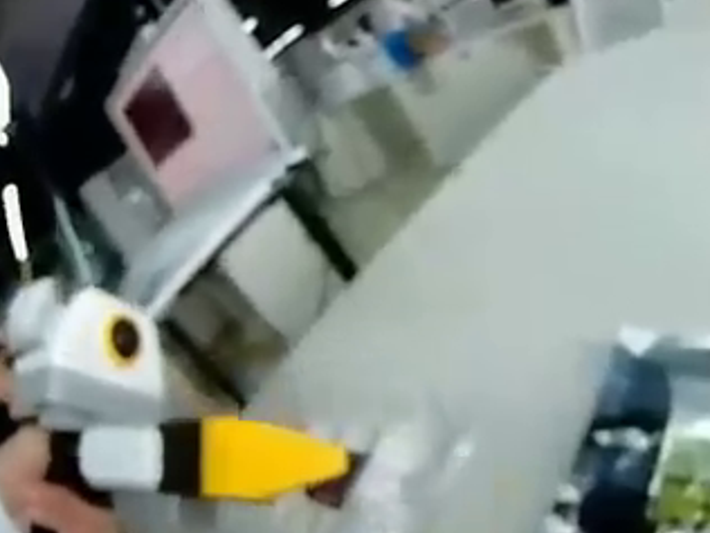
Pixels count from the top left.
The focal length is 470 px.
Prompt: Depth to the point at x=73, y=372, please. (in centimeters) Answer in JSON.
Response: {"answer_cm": 18.2}

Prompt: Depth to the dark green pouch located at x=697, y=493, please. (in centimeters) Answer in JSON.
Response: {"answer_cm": 13.0}

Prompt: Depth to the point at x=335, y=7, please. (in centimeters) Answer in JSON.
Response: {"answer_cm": 418.1}

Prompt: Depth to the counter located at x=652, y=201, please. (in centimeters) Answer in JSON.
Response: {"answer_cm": 31.0}

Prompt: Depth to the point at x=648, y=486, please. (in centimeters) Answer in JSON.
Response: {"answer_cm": 14.7}

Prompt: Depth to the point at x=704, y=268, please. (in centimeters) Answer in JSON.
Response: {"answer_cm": 22.5}

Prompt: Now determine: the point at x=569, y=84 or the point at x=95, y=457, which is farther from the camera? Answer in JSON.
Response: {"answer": "point at x=569, y=84"}

